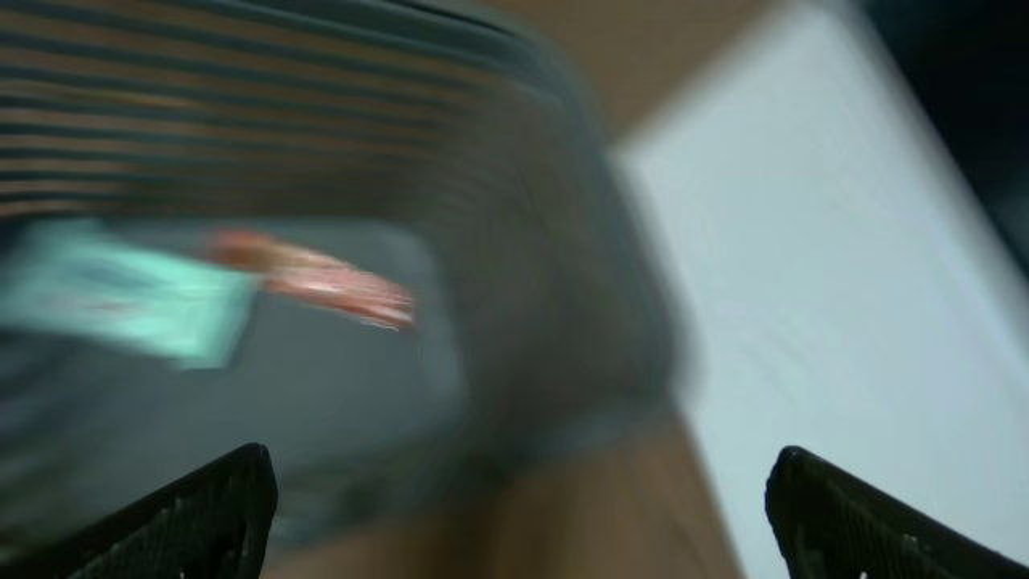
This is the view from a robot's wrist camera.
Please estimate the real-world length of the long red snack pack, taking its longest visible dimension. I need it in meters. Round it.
0.18

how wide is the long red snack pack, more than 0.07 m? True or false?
False

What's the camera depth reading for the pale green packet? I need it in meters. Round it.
0.37

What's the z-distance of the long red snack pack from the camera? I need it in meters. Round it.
0.47

